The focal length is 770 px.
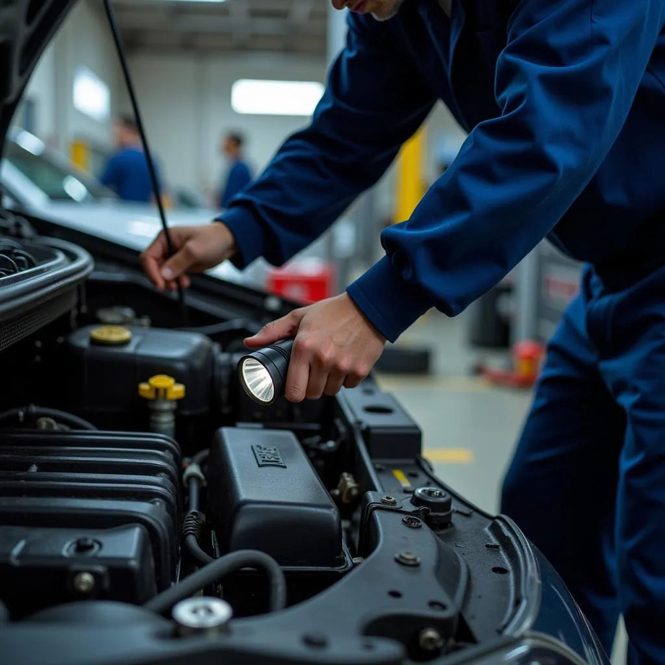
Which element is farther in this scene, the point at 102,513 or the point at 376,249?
the point at 376,249

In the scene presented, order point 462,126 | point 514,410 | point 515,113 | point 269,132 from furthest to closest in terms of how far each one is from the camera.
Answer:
1. point 269,132
2. point 514,410
3. point 462,126
4. point 515,113

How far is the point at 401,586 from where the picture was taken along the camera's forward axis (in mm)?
749

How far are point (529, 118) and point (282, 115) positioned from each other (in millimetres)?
14736

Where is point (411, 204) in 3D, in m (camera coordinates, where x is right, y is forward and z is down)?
(0.78, 7.54, -1.26)

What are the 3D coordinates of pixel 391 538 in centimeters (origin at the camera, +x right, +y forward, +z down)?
(7, 86, 23)

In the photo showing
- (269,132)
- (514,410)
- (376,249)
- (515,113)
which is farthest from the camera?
(269,132)

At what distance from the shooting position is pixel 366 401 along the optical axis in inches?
57.6

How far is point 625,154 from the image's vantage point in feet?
3.70

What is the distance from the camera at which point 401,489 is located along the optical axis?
1.12 m

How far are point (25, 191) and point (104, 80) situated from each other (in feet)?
35.9

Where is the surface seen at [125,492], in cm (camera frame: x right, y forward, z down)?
(-24, 88, 18)

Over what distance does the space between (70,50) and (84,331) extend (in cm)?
1048

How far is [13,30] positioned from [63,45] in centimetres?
1012

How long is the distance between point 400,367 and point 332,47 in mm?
2287

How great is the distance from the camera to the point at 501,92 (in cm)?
101

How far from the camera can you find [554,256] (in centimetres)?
480

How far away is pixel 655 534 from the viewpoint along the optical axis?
3.67ft

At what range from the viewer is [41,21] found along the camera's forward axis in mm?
1458

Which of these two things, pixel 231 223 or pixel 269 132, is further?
pixel 269 132

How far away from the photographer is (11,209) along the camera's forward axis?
6.28ft

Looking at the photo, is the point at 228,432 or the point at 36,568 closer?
the point at 36,568

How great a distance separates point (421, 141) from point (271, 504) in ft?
24.0
